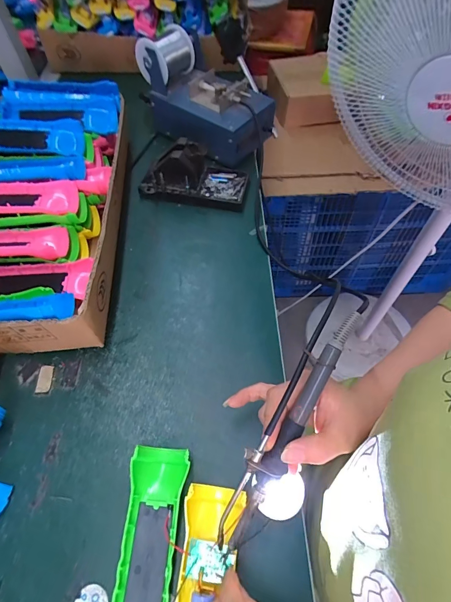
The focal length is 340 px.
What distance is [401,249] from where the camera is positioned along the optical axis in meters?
1.086

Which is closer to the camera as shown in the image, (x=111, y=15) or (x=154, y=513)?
(x=154, y=513)

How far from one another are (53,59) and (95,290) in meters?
0.649

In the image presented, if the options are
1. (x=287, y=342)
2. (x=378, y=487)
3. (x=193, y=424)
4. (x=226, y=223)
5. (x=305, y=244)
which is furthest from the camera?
(x=287, y=342)

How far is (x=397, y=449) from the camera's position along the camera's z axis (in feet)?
0.641

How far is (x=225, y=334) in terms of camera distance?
400mm

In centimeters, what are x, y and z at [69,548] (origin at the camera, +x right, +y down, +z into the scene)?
(-13.4, 21.1, 28.7)

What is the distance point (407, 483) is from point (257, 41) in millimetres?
1499

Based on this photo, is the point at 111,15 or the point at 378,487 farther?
the point at 111,15

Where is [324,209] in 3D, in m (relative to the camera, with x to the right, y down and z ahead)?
(0.273, -0.253, 0.924)

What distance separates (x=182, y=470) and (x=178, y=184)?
0.380 meters

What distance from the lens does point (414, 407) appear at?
200 mm

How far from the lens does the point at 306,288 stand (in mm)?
1265

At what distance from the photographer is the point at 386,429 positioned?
0.208m

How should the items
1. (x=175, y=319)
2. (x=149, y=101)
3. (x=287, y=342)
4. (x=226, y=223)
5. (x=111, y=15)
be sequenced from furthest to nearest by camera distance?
(x=287, y=342) > (x=111, y=15) > (x=149, y=101) > (x=226, y=223) > (x=175, y=319)

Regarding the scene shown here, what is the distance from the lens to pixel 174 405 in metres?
0.353

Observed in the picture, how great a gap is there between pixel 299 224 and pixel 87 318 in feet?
2.561

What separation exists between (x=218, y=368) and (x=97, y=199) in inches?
11.13

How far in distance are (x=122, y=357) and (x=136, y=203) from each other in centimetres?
24.9

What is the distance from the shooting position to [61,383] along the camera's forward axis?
364mm

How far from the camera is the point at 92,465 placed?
321 mm

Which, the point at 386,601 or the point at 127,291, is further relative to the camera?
the point at 127,291

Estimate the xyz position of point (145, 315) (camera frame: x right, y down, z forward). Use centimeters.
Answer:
(-9.7, 1.8, 40.9)
